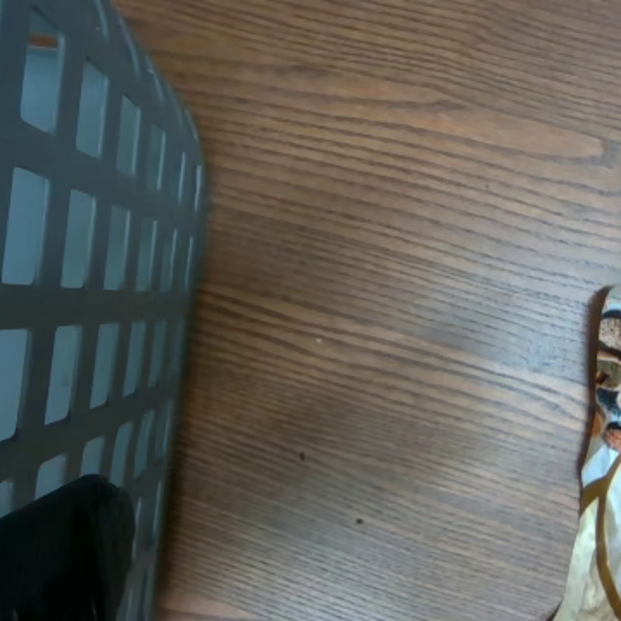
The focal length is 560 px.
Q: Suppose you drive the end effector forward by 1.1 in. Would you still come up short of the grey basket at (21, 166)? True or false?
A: True.
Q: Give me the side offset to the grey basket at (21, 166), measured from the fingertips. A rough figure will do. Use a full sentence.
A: The off-center distance of the grey basket at (21, 166) from the gripper centerline is 9 cm left.
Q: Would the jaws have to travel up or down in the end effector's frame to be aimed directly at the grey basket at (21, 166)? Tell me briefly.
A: Move the gripper up.
